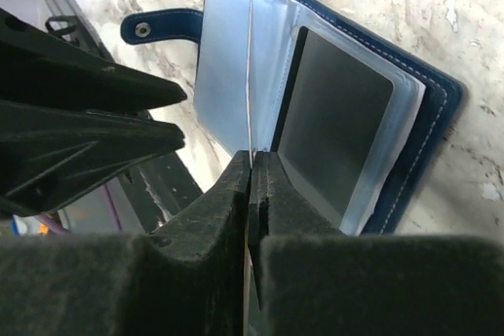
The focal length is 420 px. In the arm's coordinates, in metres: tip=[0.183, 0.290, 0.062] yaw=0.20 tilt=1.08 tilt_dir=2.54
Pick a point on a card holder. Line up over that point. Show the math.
Card holder: at (426, 93)
Spot straight below the gripper: (339, 139)
Error right in the image ≈ 0.037 m
Error up in the image ≈ 0.023 m
Image right, in the arm's axes = (cos(yaw), sin(yaw)) = (cos(0.20), sin(0.20)) = (0.980, 0.199)
Image up, in the arm's axes = (-sin(yaw), cos(yaw)) = (-0.199, 0.980)
Move = error right × image right + error up × image up = 0.037 × (0.980, 0.199) + 0.023 × (-0.199, 0.980) = (0.032, 0.030) m
New position = tip + move = (0.183, 0.290) + (0.032, 0.030) = (0.215, 0.320) m
Distance to move = √(0.032² + 0.030²) = 0.044 m
Already lined up (within 0.02 m)? 0.044 ≥ 0.02, so no
